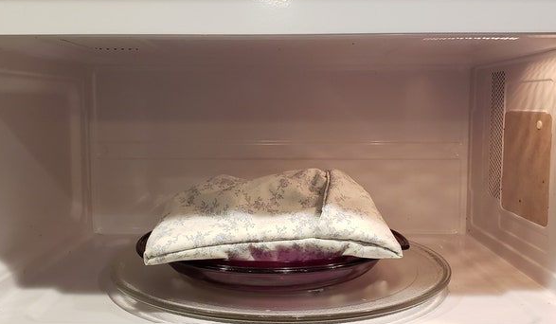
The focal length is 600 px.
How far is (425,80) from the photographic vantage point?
1.20 metres

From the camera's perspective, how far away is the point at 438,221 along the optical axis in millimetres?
1234

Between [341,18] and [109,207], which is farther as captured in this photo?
[109,207]

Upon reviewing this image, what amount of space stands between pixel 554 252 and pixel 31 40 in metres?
0.77

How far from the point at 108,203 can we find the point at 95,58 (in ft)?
1.00

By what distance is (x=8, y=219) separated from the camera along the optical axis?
34.9 inches

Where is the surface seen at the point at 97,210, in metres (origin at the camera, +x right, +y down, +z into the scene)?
(-0.38, 0.10, 1.25)

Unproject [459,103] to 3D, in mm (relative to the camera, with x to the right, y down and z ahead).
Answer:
(367, -117, 1209)

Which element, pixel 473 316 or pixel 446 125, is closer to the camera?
pixel 473 316

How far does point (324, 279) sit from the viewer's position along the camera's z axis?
80 centimetres

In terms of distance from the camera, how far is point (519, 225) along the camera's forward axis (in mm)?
996

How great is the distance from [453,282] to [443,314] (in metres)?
0.15

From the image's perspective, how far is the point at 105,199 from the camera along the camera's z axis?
1.25 meters

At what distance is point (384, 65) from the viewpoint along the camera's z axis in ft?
3.91

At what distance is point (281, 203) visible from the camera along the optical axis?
0.83 metres

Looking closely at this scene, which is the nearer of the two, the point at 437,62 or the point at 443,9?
the point at 443,9

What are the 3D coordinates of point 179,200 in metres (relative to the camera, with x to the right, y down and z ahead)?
(-0.14, 0.06, 0.87)

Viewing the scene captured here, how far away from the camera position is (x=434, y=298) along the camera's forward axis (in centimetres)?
79

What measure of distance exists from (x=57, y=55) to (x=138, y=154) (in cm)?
30

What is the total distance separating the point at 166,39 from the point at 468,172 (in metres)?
0.74

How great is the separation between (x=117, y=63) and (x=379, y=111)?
531 mm
